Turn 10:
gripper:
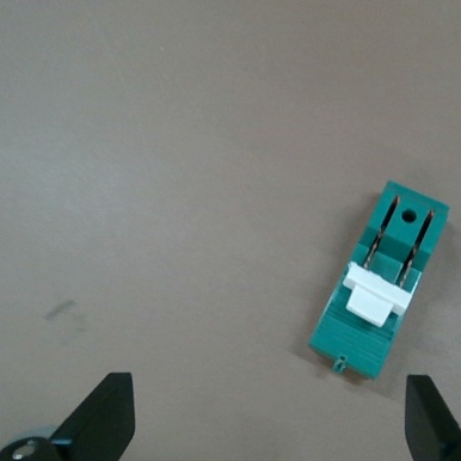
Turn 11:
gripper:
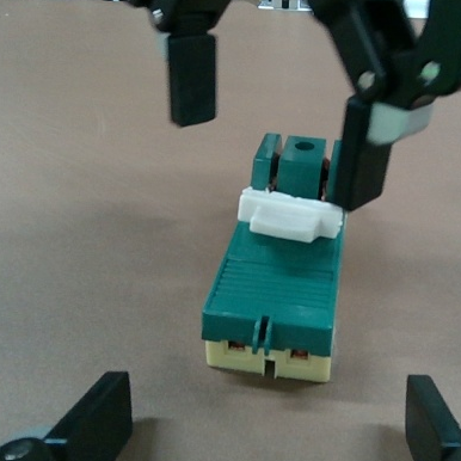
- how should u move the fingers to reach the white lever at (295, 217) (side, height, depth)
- Right 0.9 cm, up 6.5 cm, forward 0.5 cm
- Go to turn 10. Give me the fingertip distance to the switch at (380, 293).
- About 11.2 cm
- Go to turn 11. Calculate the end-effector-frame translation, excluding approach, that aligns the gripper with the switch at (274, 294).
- Right 0.2 cm, up 4.0 cm
